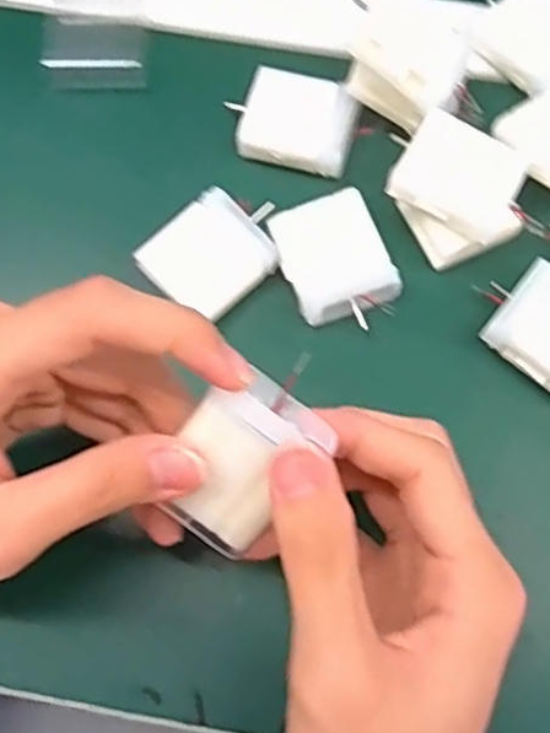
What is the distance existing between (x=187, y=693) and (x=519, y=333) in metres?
0.189

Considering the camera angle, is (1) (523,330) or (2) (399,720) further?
(1) (523,330)

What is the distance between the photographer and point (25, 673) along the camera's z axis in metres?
0.311

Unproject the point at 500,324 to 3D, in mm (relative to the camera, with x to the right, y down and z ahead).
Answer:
(92, -17, 323)

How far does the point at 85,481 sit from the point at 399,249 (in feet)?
0.584

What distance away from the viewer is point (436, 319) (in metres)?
0.341

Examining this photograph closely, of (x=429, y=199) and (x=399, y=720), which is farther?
(x=429, y=199)

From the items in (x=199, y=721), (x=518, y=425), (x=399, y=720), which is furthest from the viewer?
(x=518, y=425)

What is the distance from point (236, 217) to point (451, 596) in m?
0.181

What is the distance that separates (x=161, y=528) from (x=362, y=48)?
0.673ft

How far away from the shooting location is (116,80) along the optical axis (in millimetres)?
372

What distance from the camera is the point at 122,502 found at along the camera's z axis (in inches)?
9.53

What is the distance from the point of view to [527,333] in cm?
32.2

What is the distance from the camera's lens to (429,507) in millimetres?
246

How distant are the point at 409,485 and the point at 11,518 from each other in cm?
11.9

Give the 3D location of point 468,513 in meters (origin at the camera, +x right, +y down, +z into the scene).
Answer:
(0.059, 0.045, 0.246)

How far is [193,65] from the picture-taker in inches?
14.89

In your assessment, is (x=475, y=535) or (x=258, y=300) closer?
(x=475, y=535)

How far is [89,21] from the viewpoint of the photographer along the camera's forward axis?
1.231 feet

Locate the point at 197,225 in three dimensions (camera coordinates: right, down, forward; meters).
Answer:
(-0.033, -0.060, 0.338)

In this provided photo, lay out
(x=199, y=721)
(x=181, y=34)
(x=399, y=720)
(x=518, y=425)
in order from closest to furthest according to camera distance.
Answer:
(x=399, y=720), (x=199, y=721), (x=518, y=425), (x=181, y=34)

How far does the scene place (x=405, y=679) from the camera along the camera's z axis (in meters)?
0.232

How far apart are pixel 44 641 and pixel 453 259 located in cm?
22.7
